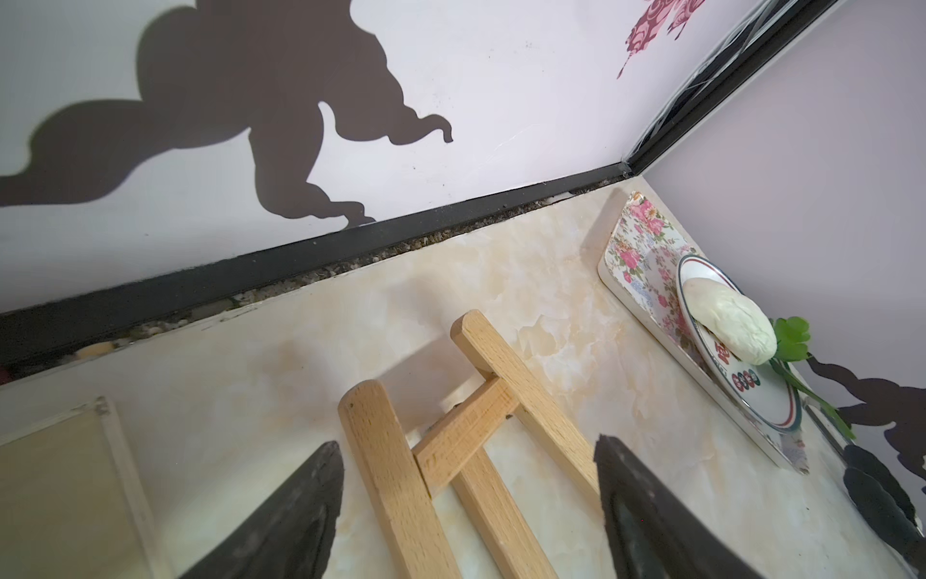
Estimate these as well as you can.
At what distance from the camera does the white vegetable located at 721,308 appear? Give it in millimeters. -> 353 mm
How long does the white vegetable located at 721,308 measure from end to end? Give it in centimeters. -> 12 cm
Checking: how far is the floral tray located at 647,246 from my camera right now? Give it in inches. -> 17 in
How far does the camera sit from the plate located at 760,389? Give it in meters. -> 0.39 m
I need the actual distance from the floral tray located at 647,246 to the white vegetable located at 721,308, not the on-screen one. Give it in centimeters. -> 11 cm
